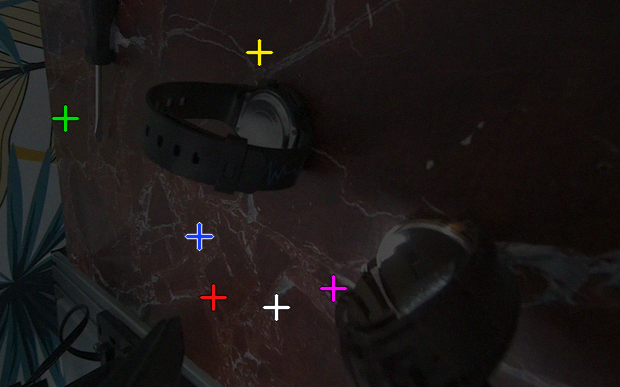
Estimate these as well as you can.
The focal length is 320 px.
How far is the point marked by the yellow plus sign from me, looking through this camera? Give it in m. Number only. 0.166
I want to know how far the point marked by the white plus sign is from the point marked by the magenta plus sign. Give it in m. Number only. 0.046
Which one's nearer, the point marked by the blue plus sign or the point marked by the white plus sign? point marked by the white plus sign
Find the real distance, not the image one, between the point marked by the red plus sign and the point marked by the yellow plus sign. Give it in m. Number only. 0.161
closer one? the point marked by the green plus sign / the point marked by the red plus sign point marked by the red plus sign
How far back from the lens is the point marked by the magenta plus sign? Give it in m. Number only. 0.166
